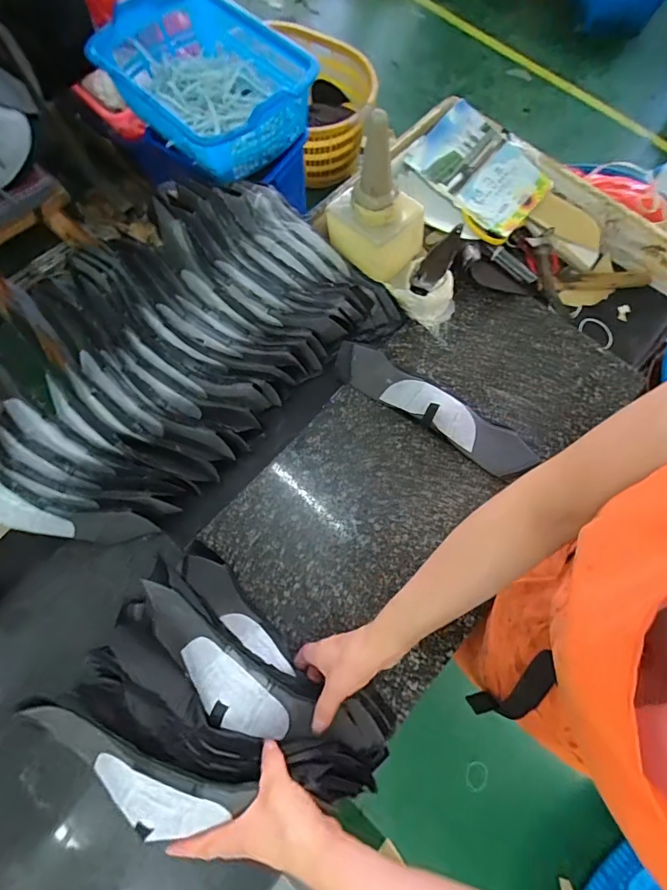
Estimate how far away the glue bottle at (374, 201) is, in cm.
60.8
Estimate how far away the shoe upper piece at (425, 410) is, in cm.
63.7
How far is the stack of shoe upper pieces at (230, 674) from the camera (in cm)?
46.0
